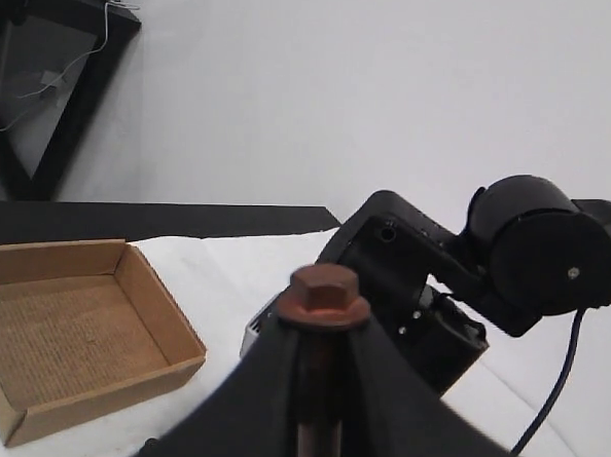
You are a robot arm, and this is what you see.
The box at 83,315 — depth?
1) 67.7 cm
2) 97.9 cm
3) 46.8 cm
3) 46.8 cm

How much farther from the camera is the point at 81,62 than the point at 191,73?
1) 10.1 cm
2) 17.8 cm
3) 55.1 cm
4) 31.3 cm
2) 17.8 cm

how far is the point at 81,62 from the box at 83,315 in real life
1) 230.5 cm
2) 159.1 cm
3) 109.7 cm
3) 109.7 cm

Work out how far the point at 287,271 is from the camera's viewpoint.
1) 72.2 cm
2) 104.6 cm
1) 72.2 cm

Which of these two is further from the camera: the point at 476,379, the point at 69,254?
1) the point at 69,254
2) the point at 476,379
2) the point at 476,379

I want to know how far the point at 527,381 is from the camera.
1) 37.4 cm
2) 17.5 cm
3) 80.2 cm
3) 80.2 cm

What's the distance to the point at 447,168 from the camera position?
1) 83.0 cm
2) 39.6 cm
1) 83.0 cm

